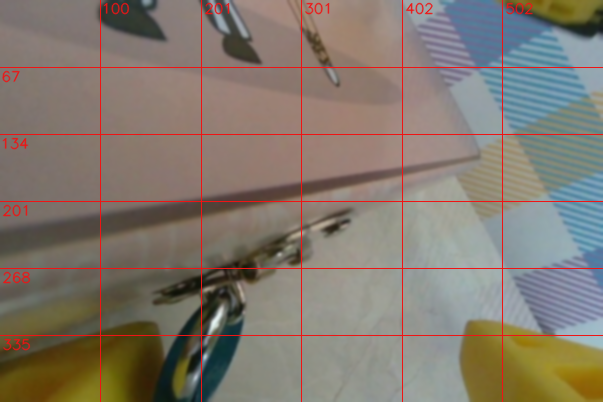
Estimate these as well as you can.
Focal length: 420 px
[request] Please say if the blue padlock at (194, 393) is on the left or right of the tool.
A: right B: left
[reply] B: left
